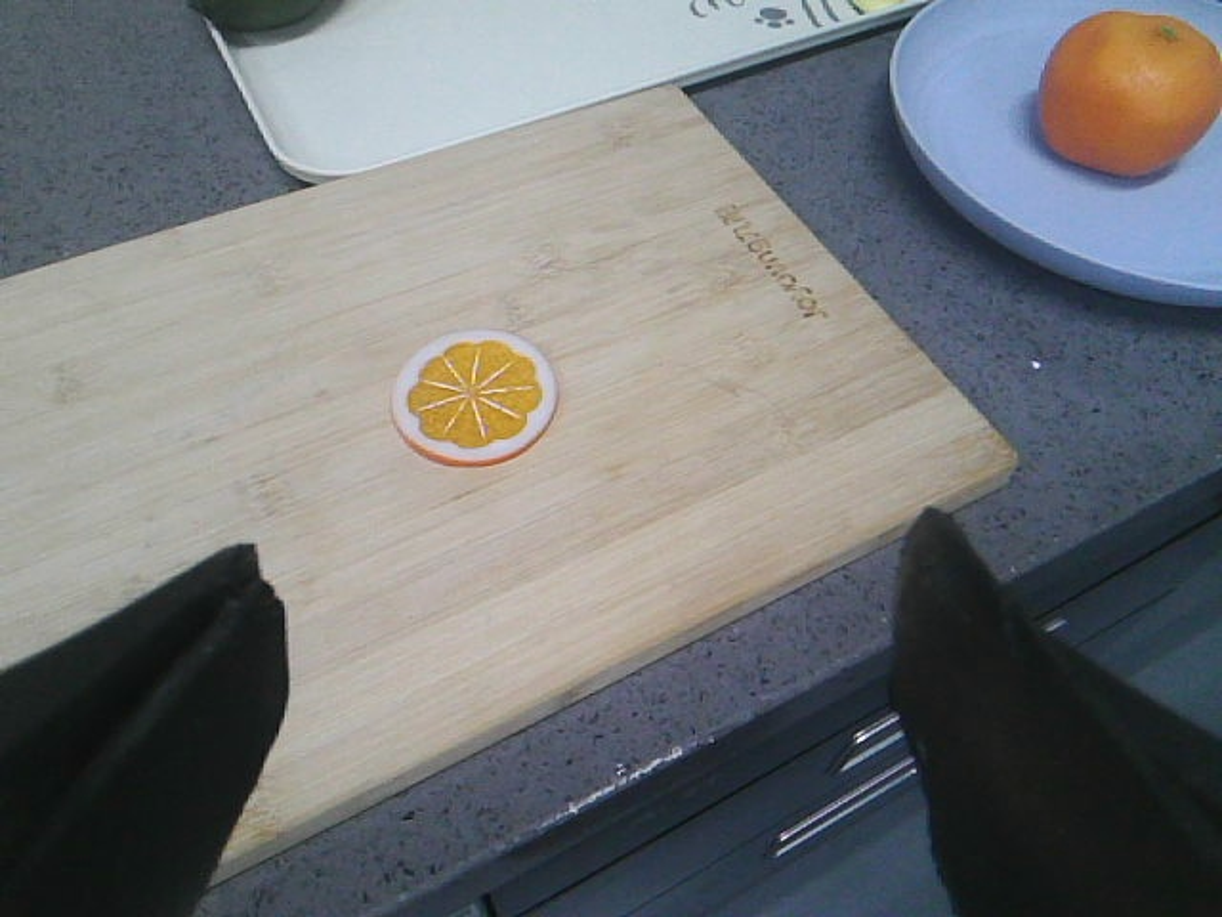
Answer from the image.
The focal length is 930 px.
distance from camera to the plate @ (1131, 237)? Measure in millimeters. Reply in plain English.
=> The plate @ (1131, 237) sits 392 millimeters from the camera.
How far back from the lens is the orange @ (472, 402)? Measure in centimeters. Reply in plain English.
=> From the lens, the orange @ (472, 402) is about 32.7 centimeters away.
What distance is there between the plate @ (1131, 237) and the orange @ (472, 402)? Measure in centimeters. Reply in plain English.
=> The orange @ (472, 402) lies at a distance from the plate @ (1131, 237) of about 28.1 centimeters.
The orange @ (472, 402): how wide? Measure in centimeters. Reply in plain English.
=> The orange @ (472, 402) is roughly 5.6 centimeters across.
